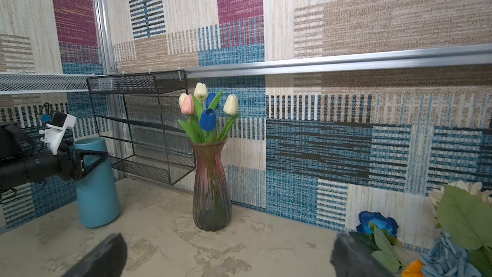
Query: What's the distance from the claw tips to the white tulip at (230,108), in cm? Number only.
Result: 40.7
